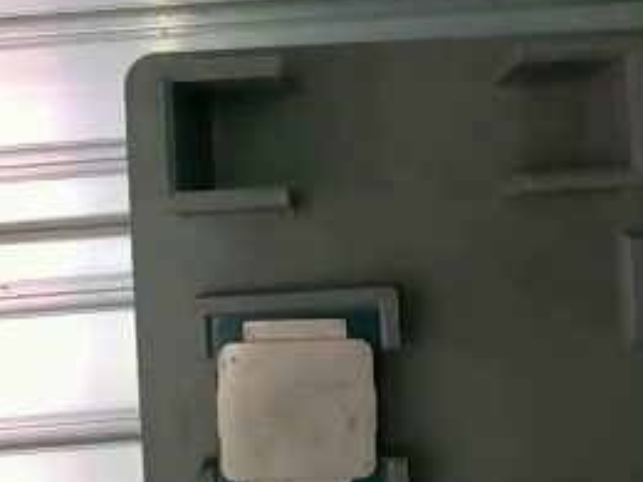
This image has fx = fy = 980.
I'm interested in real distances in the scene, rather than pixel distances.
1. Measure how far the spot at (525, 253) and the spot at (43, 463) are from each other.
15.4 cm
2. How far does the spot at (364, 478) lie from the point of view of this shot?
27.5 cm
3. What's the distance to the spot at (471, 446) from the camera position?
28.7 cm
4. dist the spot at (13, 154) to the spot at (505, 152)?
14.5 cm
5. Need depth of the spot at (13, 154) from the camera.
29.2 cm
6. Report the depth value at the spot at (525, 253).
28.5 cm
